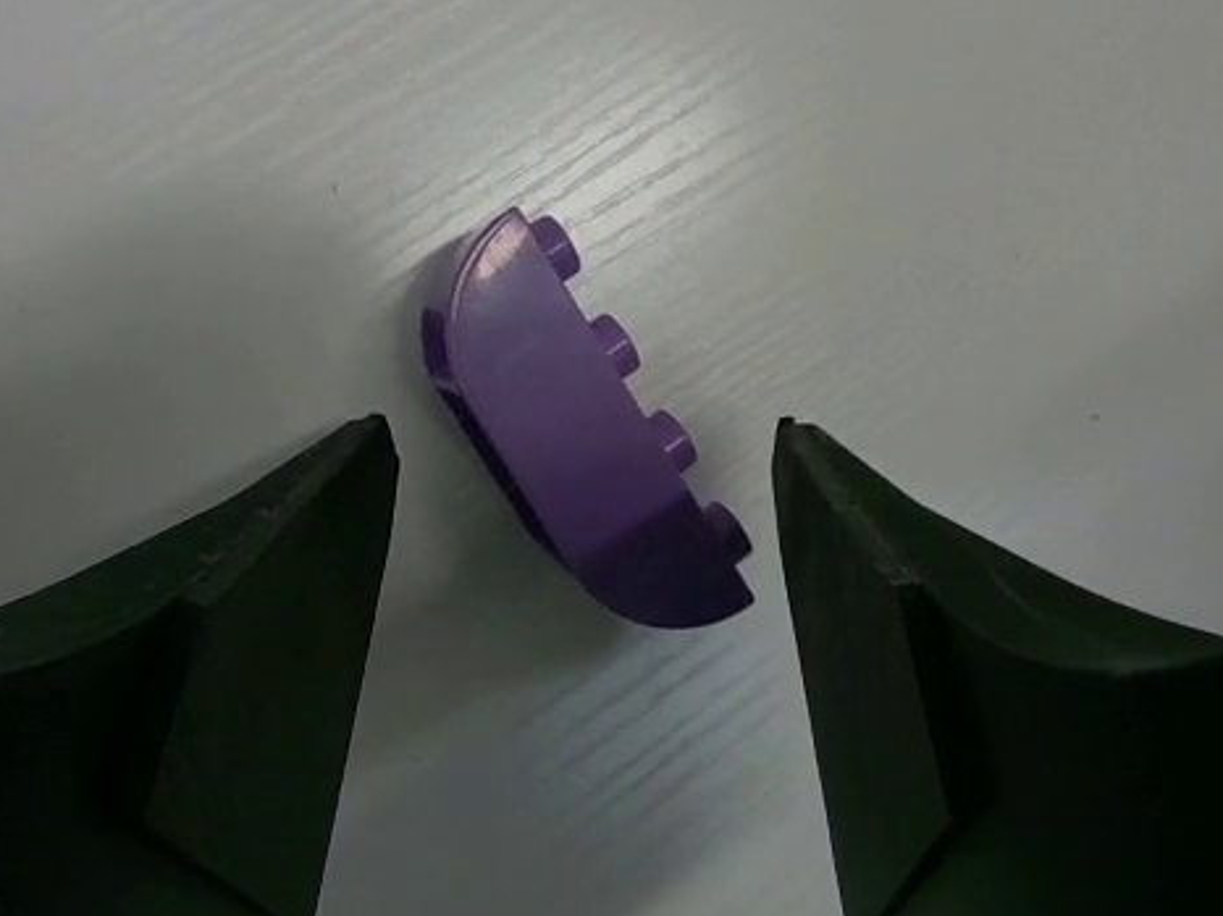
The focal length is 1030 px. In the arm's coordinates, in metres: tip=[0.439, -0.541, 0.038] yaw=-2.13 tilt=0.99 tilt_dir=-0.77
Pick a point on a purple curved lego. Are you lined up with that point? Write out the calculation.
Purple curved lego: pixel (578, 431)
Where the gripper would land if it went straight down: (580, 441)
Error right in the image ≈ -0.005 m
Error up in the image ≈ 0.002 m
Image right, in the arm's axes = (cos(yaw), sin(yaw)) = (cos(-2.13), sin(-2.13)) = (-0.531, -0.848)
Image up, in the arm's axes = (-sin(yaw), cos(yaw)) = (0.848, -0.531)
Move = error right · image right + error up · image up = -0.005 · (-0.531, -0.848) + 0.002 · (0.848, -0.531) = (0.004, 0.003) m
Target = tip + move = (0.439, -0.541) + (0.004, 0.003) = (0.443, -0.538) m
Length of the move = √(0.004² + 0.003²) = 0.005 m
Lined up (within 0.02 m)? 0.005 < 0.02, so yes
